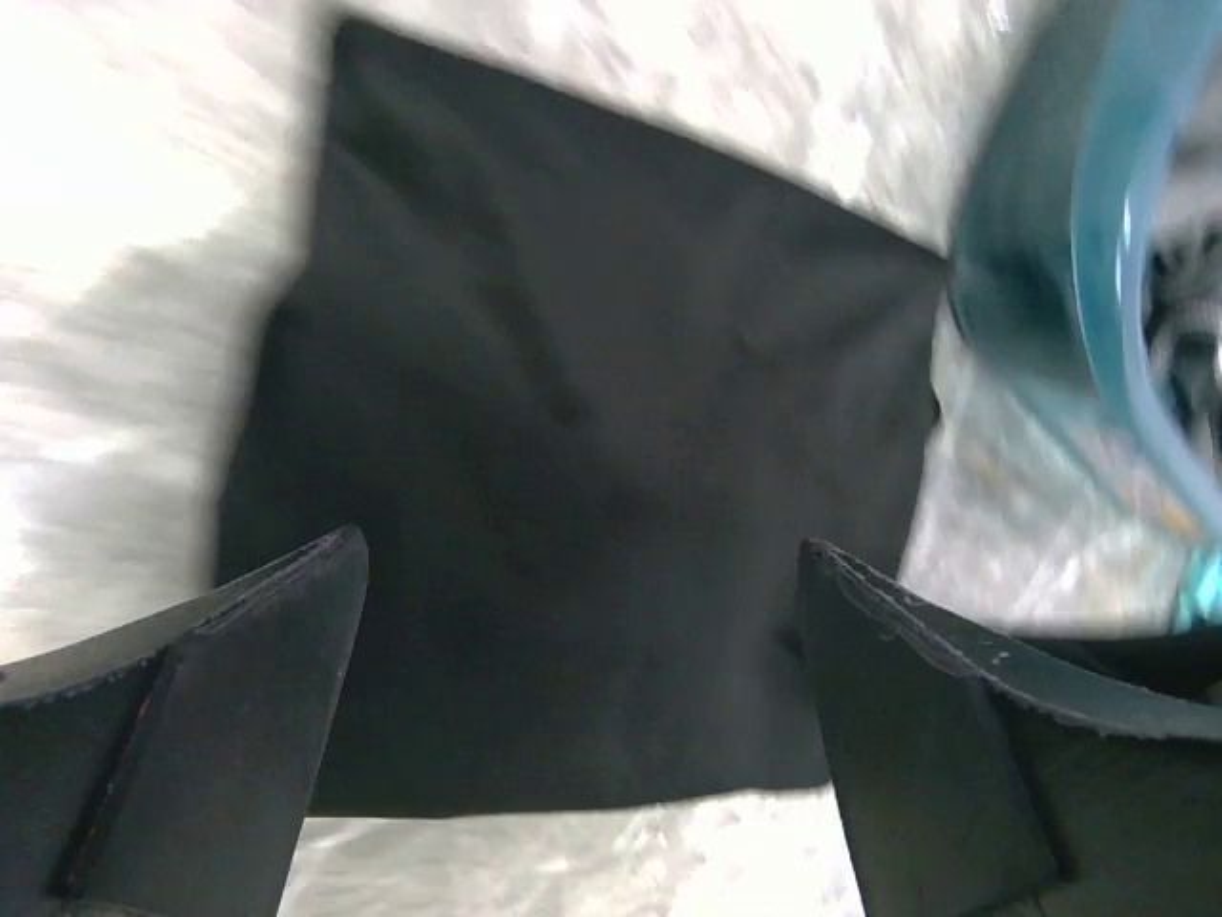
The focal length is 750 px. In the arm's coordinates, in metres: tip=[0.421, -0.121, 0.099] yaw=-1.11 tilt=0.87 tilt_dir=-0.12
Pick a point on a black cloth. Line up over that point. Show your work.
Black cloth: pixel (587, 362)
Going straight down, the gripper lands at: (442, 481)
Offset right in the picture ≈ 0.042 m
Offset up in the picture ≈ 0.034 m
Picture right, in the arm's axes = (cos(yaw), sin(yaw)) = (cos(-1.11), sin(-1.11)) = (0.445, -0.896)
Picture up, in the arm's axes = (-sin(yaw), cos(yaw)) = (0.896, 0.445)
Move = offset right · picture right + offset up · picture up = 0.042 · (0.445, -0.896) + 0.034 · (0.896, 0.445) = (0.049, -0.023) m
Goal = tip + move = (0.421, -0.121) + (0.049, -0.023) = (0.470, -0.144) m
Distance to move = √(0.049² + (-0.023)²) = 0.054 m
Lined up before the move (within 0.02 m)? 0.054 ≥ 0.02, so no
